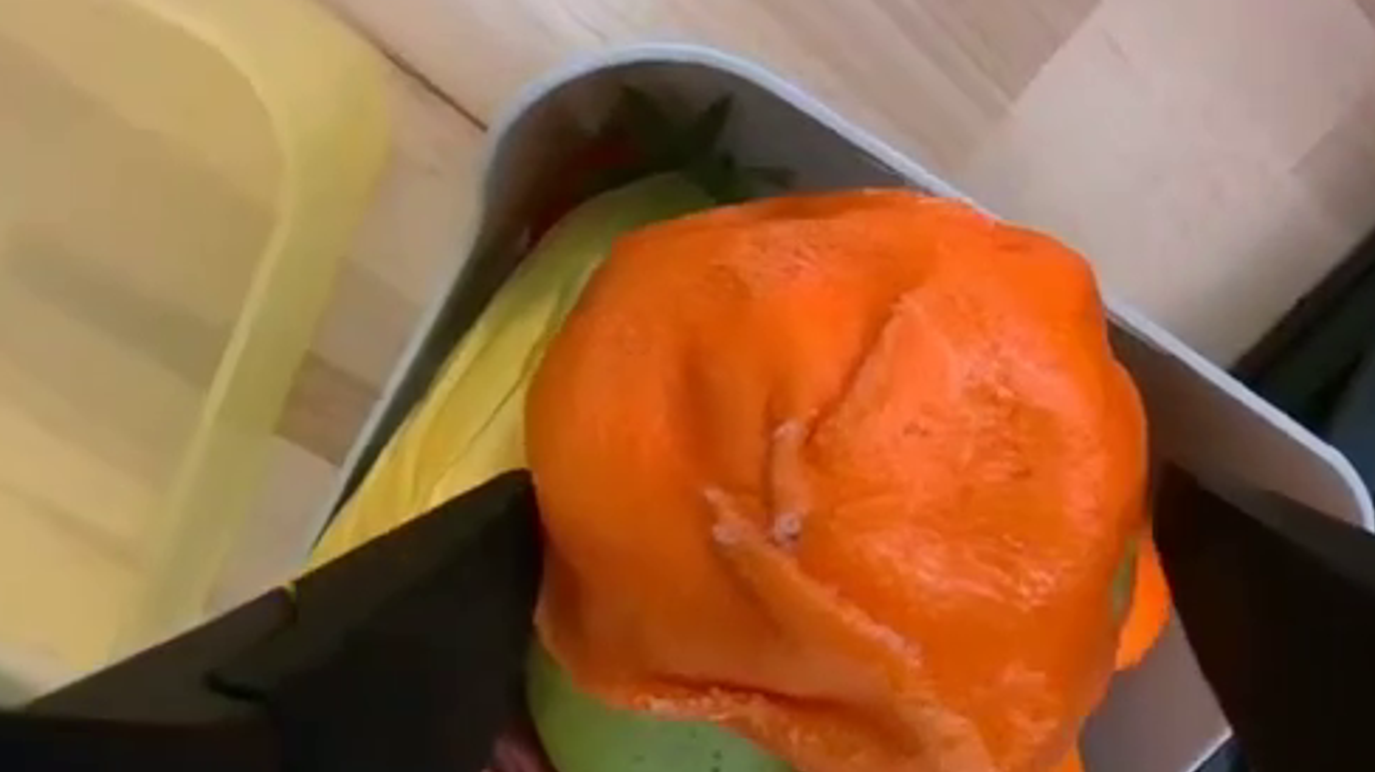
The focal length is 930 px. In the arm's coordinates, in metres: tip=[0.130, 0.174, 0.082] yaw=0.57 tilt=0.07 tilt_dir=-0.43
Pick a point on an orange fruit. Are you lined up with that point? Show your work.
Orange fruit: at (835, 494)
Spot straight below the gripper: (877, 519)
Error right in the picture ~ -0.007 m
Error up in the picture ~ 0.015 m
Picture right, in the arm's axes = (cos(yaw), sin(yaw)) = (cos(0.57), sin(0.57)) = (0.842, 0.540)
Picture up, in the arm's axes = (-sin(yaw), cos(yaw)) = (-0.540, 0.842)
Move = error right * picture right + error up * picture up = -0.007 * (0.842, 0.540) + 0.015 * (-0.540, 0.842) = (-0.014, 0.009) m
New position = tip + move = (0.130, 0.174) + (-0.014, 0.009) = (0.116, 0.183) m
Distance to move = sqrt((-0.014)**2 + 0.009**2) = 0.017 m
Lined up (within 0.02 m)? 0.017 < 0.02, so yes
